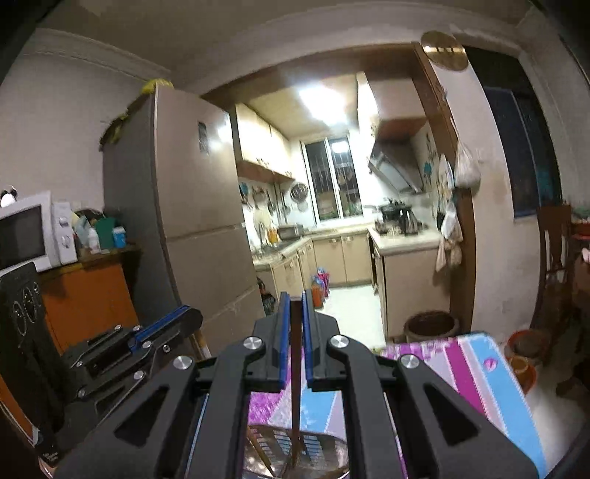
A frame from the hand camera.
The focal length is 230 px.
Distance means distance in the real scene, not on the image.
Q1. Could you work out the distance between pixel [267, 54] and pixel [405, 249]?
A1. 166.8 cm

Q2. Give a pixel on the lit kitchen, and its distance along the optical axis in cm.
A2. [343, 228], 307.2 cm

